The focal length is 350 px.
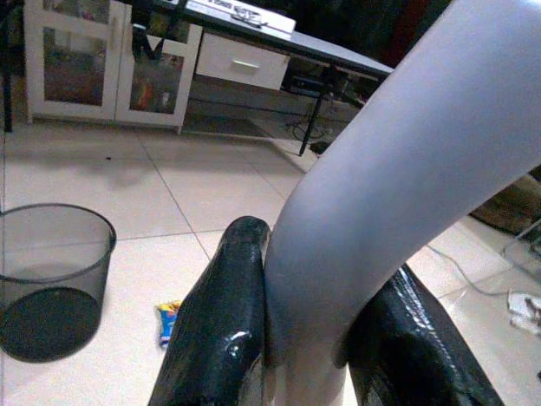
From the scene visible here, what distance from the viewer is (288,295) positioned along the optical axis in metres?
0.06

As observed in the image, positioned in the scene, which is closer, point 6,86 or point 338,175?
point 338,175

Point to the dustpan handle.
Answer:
(400, 186)

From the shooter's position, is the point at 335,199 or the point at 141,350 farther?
the point at 141,350

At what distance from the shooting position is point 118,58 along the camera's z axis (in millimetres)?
1415

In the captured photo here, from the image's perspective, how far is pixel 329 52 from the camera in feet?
3.82

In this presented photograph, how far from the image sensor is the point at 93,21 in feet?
4.30

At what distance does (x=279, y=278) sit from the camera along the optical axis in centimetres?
6.4

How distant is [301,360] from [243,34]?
3.357ft

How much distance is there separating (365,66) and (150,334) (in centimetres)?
106.0

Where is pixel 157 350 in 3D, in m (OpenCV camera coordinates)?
(-0.251, 0.326, 0.784)

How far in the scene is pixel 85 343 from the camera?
0.74 m

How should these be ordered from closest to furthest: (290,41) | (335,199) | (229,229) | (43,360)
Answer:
1. (335,199)
2. (229,229)
3. (43,360)
4. (290,41)

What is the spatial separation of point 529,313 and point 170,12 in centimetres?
155.1

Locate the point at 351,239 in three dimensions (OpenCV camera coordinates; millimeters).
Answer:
(13, 6, 56)

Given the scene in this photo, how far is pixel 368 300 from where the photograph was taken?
0.205ft

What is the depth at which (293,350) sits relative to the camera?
0.07 m

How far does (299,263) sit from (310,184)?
14 mm
